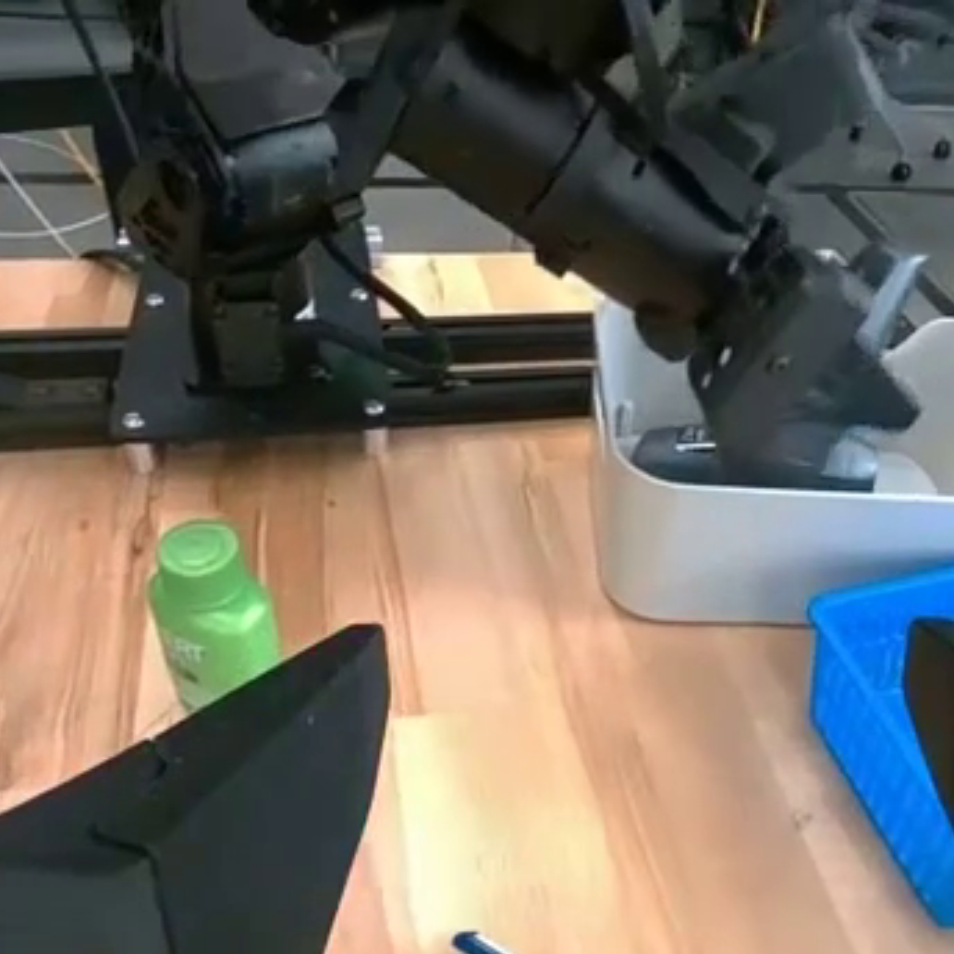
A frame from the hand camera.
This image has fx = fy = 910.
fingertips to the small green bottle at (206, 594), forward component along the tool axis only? 12.9 cm.
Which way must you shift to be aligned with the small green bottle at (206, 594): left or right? Left.
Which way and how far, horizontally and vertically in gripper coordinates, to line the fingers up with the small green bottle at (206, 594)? 11.5 cm to the left and 5.6 cm down.
